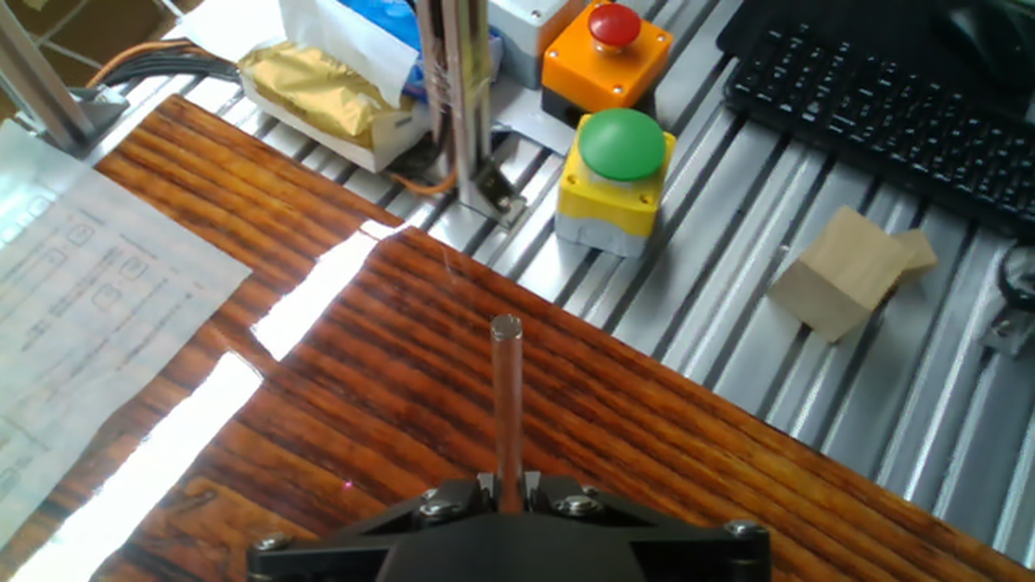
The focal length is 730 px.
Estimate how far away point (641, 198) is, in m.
0.499
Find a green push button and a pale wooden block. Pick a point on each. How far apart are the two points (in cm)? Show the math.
Green push button: pixel (616, 172), depth ≈ 48.9 cm
Pale wooden block: pixel (843, 270), depth ≈ 49.2 cm
Offset in the image plane ≈ 16.6 cm
Depth offset = 49.2 - 48.9 = 0.3 cm
Distance = sqrt(offset in the image plane^2 + depth offset^2) = sqrt(16.6^2 + 0.3^2) = 16.6 cm
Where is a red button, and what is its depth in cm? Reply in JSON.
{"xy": [607, 59], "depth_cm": 55.7}
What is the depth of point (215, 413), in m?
0.487
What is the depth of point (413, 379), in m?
0.504
